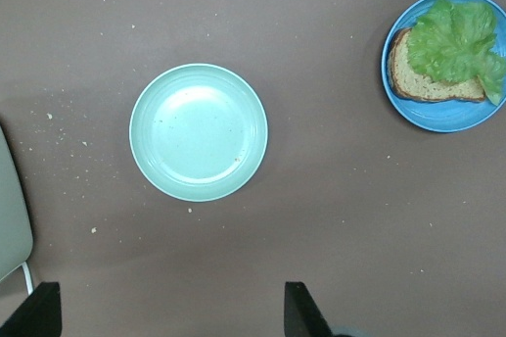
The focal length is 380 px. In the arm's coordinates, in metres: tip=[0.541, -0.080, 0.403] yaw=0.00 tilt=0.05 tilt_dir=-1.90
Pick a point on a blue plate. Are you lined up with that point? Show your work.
Blue plate: pixel (198, 124)
Spot straight below the gripper: (195, 152)
Error right in the picture ~ 0.005 m
Error up in the picture ~ 0.041 m
Picture right, in the arm's axes = (cos(yaw), sin(yaw)) = (cos(0.00), sin(0.00)) = (1.000, 0.000)
Picture up, in the arm's axes = (-sin(yaw), cos(yaw)) = (0.000, 1.000)
Move = error right * picture right + error up * picture up = 0.005 * (1.000, 0.000) + 0.041 * (0.000, 1.000) = (0.005, 0.041) m
Goal = tip + move = (0.541, -0.080) + (0.005, 0.041) = (0.546, -0.039) m
Length of the move = sqrt(0.005**2 + 0.041**2) = 0.041 m
Lined up (within 0.02 m)? 0.041 >= 0.02, so no
